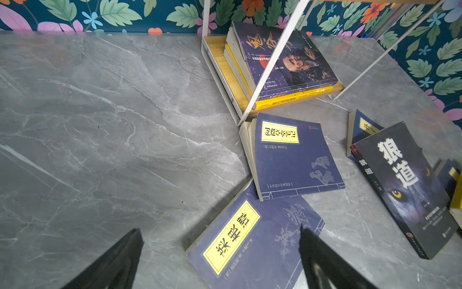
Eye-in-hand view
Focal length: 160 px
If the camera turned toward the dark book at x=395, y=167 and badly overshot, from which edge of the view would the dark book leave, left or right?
left
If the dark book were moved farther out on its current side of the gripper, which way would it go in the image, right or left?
right
